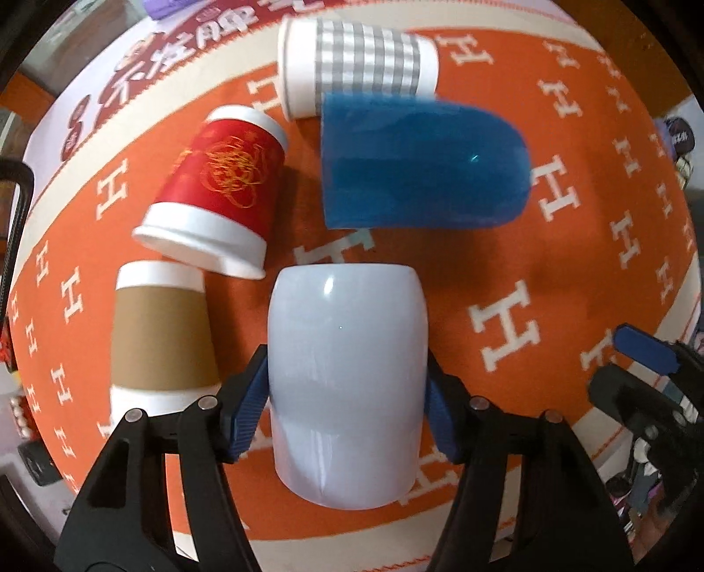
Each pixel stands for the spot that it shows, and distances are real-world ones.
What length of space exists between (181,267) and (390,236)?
12.0 cm

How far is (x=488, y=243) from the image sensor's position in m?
0.155

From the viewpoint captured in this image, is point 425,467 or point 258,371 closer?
point 258,371

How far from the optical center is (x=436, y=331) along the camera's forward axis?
0.502 ft

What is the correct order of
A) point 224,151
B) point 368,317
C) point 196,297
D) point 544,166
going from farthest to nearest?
point 544,166, point 196,297, point 224,151, point 368,317

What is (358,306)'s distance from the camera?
85 mm

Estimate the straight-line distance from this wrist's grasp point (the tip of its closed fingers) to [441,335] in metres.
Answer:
0.062

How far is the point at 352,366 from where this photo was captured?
0.083 metres

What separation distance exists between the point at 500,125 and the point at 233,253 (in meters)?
0.140

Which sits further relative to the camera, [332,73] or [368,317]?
[332,73]

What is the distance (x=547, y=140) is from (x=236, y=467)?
0.356 metres

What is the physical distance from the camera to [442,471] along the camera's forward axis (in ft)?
0.477

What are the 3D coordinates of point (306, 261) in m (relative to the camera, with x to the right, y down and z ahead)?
(-0.023, -0.009, 0.158)

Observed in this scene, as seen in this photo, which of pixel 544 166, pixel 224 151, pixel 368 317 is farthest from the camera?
pixel 544 166

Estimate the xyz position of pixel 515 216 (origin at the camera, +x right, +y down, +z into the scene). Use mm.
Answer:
(90, -32, 121)

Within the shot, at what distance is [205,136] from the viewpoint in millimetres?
107

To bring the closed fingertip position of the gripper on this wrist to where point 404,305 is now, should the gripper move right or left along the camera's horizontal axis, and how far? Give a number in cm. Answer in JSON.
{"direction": "right", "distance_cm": 2.0}

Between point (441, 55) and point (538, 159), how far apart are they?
0.123m

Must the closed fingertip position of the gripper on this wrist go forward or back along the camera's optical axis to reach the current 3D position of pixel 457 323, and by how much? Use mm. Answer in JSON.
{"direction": "forward", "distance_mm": 22}

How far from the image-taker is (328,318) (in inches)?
3.34

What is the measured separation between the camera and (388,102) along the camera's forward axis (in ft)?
0.333

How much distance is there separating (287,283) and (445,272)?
10.2 centimetres

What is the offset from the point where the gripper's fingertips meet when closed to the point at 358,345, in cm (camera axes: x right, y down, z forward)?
(0.4, -1.3, -4.7)

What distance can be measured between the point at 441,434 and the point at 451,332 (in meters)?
0.085

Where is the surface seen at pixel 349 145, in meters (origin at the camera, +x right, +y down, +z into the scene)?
(0.002, -0.052, 0.098)

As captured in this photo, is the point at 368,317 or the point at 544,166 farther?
the point at 544,166

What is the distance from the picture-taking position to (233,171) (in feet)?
0.352
